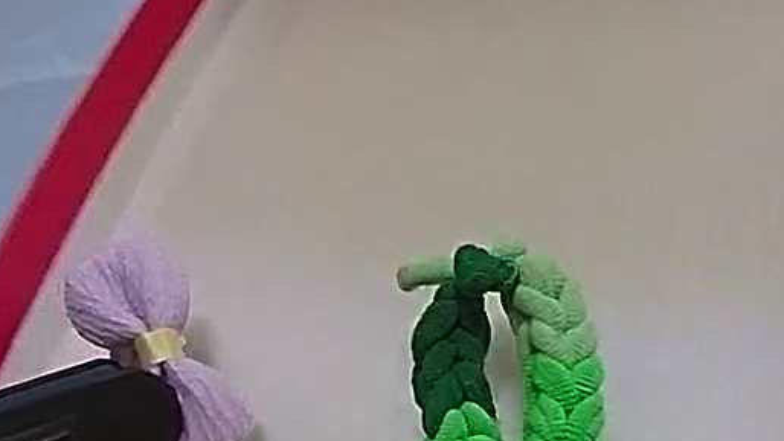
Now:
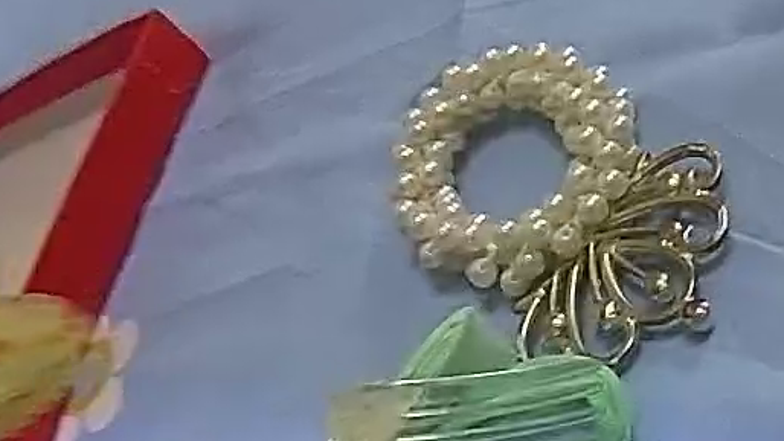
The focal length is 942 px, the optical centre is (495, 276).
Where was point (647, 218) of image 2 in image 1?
out of view
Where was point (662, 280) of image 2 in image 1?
out of view
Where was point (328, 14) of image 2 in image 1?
out of view
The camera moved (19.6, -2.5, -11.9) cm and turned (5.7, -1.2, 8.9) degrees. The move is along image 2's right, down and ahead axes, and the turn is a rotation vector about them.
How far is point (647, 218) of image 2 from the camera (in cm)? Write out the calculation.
Same point in image 1: out of view, so can't triangulate
Estimated depth ≈ 17.0 cm
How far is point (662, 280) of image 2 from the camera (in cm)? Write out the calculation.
Same point in image 1: out of view, so can't triangulate
Estimated depth ≈ 16.3 cm
